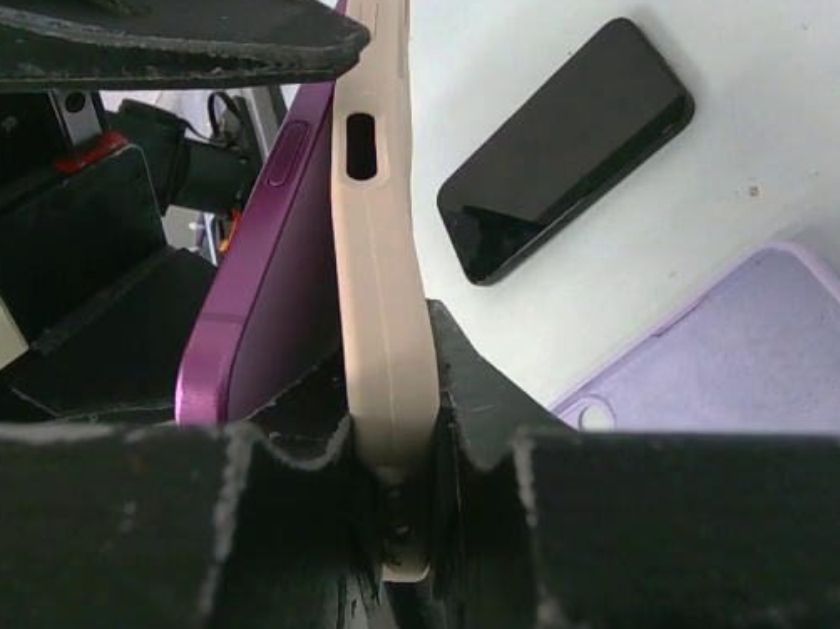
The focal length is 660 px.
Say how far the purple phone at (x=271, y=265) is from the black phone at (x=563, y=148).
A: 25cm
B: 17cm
A
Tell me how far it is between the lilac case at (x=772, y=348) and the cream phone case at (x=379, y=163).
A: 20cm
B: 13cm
A
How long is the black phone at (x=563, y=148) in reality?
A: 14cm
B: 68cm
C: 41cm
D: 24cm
A
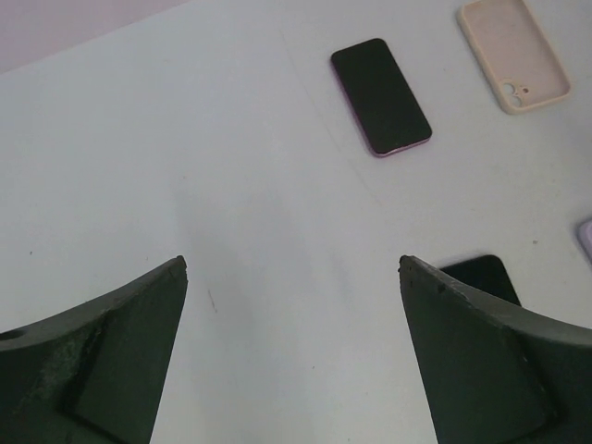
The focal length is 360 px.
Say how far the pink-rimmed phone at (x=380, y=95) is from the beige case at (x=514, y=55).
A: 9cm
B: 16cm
B
